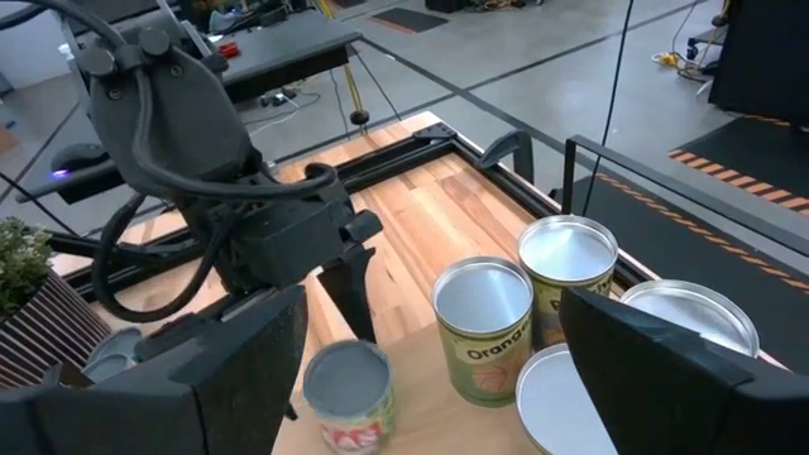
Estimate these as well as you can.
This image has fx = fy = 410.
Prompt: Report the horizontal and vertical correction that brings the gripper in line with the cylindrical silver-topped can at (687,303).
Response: 16.1 cm right / 7.1 cm down

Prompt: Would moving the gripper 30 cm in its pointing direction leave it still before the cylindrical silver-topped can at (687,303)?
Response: No

